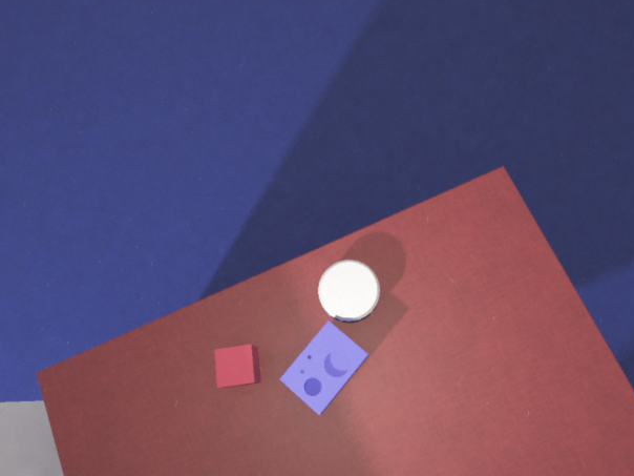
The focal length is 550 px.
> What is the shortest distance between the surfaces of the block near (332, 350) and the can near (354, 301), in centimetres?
1
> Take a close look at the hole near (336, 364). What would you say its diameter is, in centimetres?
3
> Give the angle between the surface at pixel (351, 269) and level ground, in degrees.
0
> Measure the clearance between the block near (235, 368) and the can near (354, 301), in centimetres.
11
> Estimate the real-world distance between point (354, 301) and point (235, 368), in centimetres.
18
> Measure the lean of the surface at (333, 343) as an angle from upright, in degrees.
90
